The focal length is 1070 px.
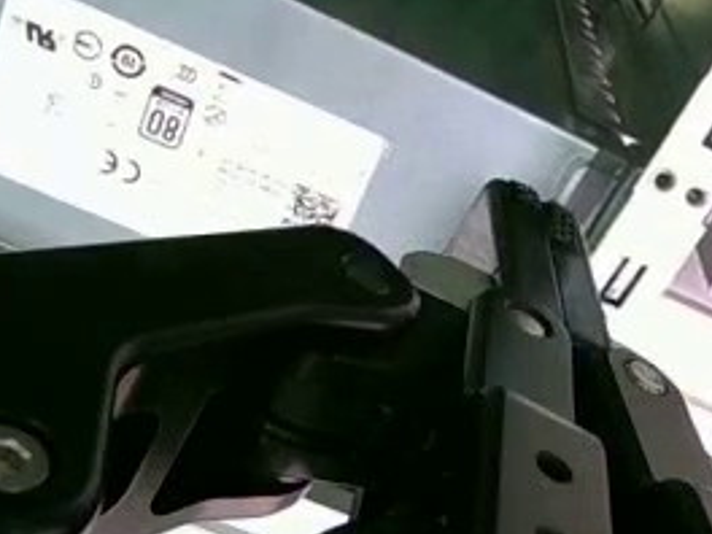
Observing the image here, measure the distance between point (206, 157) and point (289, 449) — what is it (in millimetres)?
121

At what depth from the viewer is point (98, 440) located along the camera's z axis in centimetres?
8.0

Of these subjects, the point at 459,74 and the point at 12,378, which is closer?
the point at 12,378

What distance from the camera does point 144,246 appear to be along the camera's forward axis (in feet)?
0.343

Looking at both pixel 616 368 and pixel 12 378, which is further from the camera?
pixel 616 368

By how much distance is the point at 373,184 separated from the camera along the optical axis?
22.0 centimetres

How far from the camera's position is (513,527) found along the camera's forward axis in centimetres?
8.2

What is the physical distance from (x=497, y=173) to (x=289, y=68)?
0.046m

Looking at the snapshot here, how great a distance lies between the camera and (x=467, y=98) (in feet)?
0.687

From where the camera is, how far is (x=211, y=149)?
0.724 ft

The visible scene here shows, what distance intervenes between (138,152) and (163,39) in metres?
0.025

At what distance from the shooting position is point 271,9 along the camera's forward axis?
20.6 cm

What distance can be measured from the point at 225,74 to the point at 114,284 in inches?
4.79

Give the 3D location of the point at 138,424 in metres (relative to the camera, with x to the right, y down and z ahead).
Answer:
(-0.020, 0.014, 0.098)

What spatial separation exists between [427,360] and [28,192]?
0.139 m

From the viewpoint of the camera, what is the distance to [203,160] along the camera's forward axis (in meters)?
0.222

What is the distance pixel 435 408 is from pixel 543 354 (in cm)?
1.4

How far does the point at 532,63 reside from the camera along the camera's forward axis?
9.39 inches

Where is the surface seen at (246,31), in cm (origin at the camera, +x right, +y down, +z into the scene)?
(-2.0, -4.5, 20.8)

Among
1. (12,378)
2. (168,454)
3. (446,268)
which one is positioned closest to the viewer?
(12,378)

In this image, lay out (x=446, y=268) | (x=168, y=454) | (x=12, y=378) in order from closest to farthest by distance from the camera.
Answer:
(x=12, y=378) → (x=168, y=454) → (x=446, y=268)

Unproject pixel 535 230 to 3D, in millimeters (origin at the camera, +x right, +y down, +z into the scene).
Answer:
(26, -5, 151)

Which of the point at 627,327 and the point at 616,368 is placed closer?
the point at 616,368
